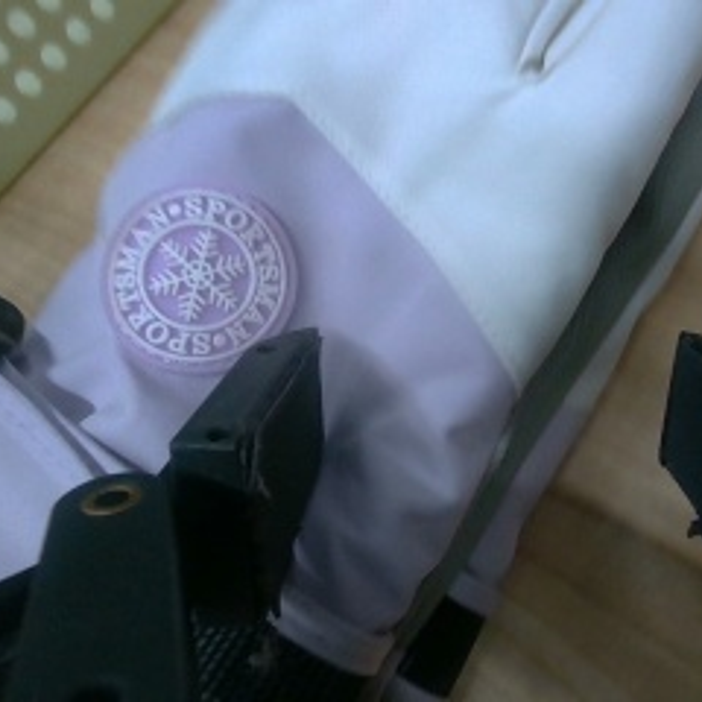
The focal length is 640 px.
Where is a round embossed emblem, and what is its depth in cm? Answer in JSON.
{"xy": [197, 261], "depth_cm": 9.8}
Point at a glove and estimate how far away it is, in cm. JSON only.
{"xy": [375, 185], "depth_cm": 10.0}
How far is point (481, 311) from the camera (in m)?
0.096
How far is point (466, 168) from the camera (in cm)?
9.8
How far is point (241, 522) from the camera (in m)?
0.069
